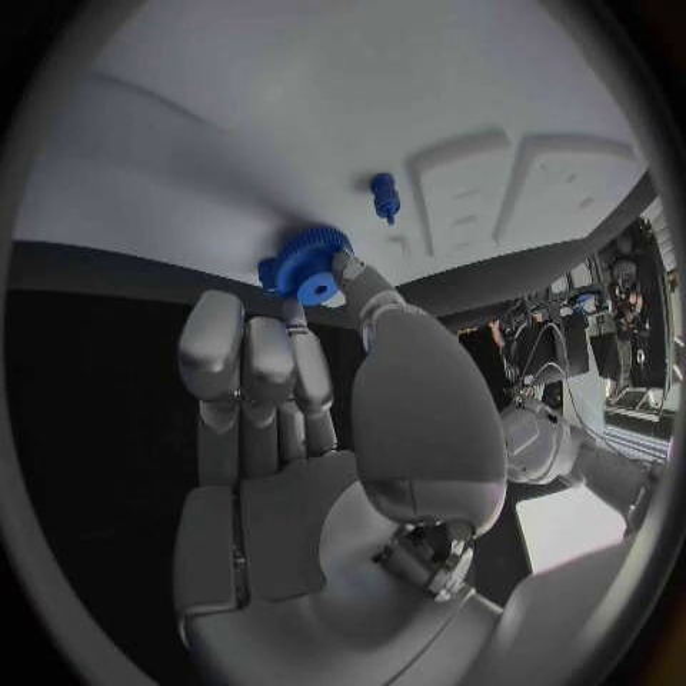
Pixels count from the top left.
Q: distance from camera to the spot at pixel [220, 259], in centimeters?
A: 12.8cm
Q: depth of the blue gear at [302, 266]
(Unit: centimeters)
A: 13.0cm
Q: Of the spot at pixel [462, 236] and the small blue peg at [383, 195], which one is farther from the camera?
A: the spot at pixel [462, 236]
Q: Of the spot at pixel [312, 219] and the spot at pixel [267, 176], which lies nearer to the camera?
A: the spot at pixel [267, 176]
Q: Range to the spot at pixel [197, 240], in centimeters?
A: 10.1cm
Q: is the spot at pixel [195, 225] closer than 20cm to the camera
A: yes
